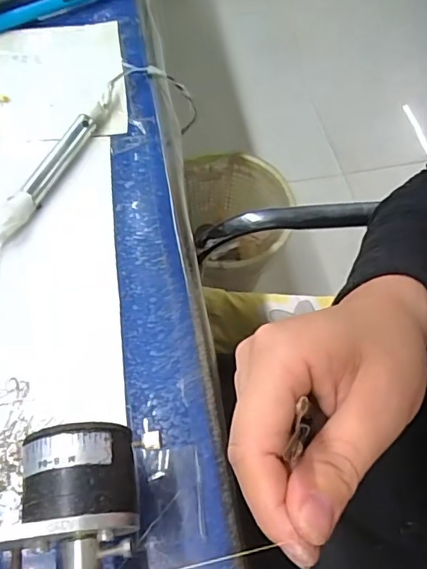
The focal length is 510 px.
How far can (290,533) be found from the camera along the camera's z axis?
0.169 meters

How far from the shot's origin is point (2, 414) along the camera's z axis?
0.876ft

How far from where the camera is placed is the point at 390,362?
195mm

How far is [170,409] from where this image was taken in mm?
273

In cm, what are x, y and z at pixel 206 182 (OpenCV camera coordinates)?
(-1.6, -20.4, 103.8)

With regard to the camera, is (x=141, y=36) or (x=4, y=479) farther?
(x=141, y=36)

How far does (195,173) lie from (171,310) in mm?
764

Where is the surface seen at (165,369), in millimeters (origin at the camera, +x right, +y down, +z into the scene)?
(-27, 48, 284)

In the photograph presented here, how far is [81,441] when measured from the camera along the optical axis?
0.201 metres

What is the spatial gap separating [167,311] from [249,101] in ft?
4.896

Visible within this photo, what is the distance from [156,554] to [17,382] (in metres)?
0.118

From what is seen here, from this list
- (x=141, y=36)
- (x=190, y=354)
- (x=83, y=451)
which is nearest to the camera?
(x=83, y=451)

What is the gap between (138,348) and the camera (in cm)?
29.1

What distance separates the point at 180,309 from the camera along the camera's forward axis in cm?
30.5

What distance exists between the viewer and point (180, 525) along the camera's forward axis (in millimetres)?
241

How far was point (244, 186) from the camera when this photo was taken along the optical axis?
3.514 ft

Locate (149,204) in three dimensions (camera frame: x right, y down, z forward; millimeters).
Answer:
(-43, -53, 344)

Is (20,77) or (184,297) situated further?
(20,77)

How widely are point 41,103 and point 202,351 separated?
236 millimetres

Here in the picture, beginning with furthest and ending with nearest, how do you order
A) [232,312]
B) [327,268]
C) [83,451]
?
[327,268], [232,312], [83,451]

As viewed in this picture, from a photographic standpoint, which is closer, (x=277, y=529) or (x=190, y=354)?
(x=277, y=529)

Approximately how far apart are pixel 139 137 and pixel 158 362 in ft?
0.578

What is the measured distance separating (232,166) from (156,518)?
87.4cm
